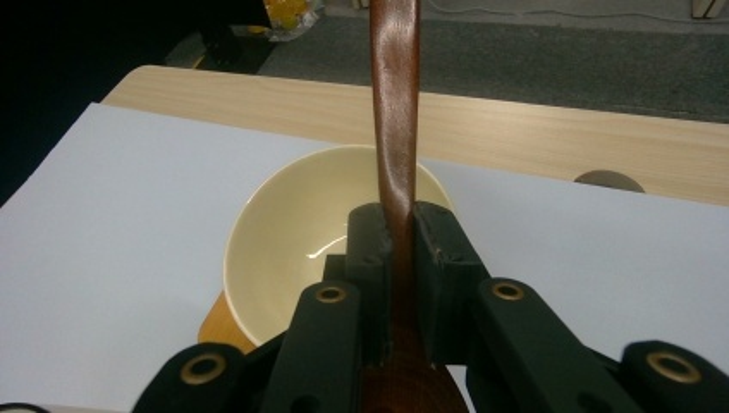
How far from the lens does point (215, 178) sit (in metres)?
0.320

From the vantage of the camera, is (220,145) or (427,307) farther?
(220,145)

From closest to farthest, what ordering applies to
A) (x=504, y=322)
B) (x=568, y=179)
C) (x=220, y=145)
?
(x=504, y=322) → (x=568, y=179) → (x=220, y=145)

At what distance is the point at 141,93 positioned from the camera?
1.476 ft

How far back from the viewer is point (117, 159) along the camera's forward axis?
14.16 inches

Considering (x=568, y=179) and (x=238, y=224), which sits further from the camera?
(x=568, y=179)

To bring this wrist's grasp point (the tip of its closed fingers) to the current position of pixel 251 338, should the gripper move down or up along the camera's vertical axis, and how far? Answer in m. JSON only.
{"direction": "down", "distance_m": 0.050}

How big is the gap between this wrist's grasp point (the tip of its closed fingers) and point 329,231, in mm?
134

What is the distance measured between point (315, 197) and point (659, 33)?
4.807ft

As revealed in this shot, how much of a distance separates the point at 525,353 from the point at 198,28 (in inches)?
65.96

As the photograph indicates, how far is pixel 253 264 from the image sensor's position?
0.677ft

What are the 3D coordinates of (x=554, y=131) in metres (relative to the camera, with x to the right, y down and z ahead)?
(0.155, -0.063, 0.302)

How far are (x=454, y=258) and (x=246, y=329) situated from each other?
127mm

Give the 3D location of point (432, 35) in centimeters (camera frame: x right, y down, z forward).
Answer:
(25.9, -65.3, 140.0)

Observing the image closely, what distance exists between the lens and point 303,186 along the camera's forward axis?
0.227 metres

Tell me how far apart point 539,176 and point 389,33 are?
204mm

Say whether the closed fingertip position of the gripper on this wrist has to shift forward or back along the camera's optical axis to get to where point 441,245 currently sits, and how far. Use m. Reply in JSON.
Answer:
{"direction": "back", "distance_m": 0.030}

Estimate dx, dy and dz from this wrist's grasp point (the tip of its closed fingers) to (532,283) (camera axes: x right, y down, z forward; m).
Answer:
(0.092, 0.036, 0.110)

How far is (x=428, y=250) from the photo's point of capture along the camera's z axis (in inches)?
3.28

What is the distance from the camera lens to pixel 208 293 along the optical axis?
0.264m

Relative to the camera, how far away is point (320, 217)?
0.785ft

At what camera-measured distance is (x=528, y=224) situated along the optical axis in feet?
0.793

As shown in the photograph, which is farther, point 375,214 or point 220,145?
point 220,145

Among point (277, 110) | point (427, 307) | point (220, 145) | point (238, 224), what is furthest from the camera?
point (277, 110)

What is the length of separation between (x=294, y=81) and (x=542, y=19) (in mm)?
1288

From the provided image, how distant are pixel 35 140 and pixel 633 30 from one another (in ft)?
5.804

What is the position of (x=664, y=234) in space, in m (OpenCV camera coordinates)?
(0.180, 0.016, 0.221)
